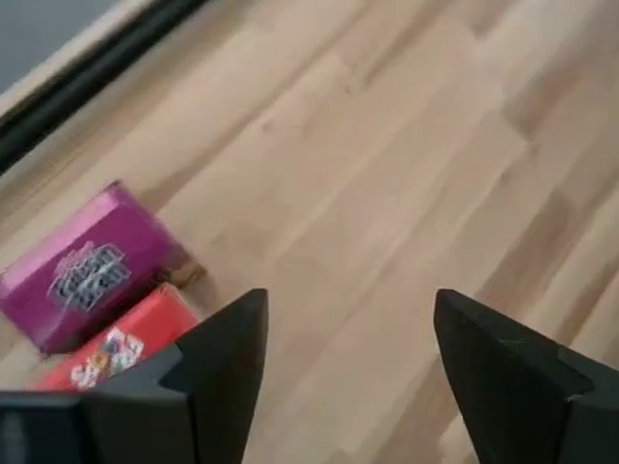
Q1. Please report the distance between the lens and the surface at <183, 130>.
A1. about 0.325m

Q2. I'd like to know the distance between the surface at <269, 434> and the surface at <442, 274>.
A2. about 0.177m

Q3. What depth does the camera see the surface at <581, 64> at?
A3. about 0.388m

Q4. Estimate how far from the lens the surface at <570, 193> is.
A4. about 0.362m

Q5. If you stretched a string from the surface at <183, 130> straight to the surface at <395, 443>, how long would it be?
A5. about 0.283m

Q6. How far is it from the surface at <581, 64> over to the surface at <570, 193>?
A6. about 0.129m

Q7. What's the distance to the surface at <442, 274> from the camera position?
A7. about 0.333m

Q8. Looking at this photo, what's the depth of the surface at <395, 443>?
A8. about 0.305m

